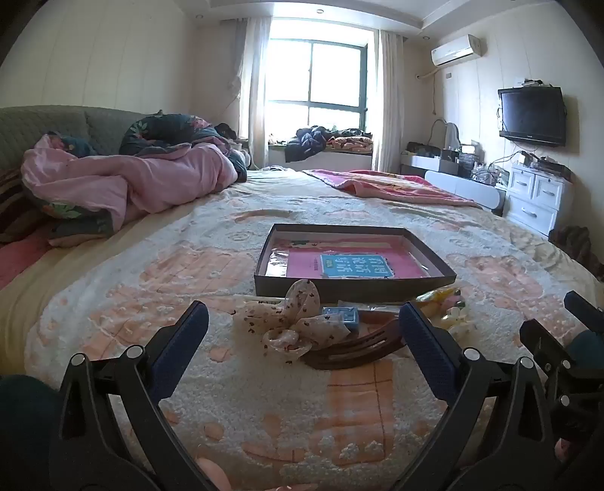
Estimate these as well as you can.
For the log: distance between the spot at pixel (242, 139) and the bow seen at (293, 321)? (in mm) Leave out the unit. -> 2742
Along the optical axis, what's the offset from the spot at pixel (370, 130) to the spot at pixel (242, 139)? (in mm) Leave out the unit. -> -608
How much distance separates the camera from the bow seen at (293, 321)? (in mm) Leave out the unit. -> 227
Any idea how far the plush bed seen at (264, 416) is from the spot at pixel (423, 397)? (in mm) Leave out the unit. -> 143
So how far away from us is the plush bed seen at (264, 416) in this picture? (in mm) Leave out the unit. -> 150
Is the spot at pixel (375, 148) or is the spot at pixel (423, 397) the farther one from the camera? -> spot at pixel (375, 148)
